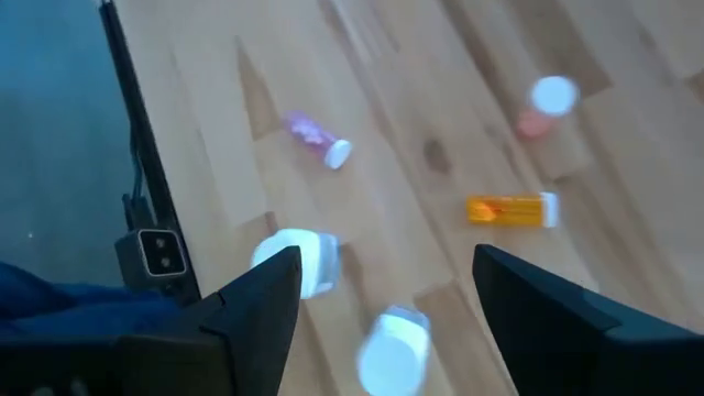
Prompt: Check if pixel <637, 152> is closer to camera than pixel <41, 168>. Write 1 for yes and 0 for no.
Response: 1

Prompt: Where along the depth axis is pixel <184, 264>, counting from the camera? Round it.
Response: 0.33m

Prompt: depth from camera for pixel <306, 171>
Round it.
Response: 0.33m

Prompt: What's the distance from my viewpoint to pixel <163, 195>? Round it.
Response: 0.35m

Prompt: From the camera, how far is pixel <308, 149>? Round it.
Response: 0.33m

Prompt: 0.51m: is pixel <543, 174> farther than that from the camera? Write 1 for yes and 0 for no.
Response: 0

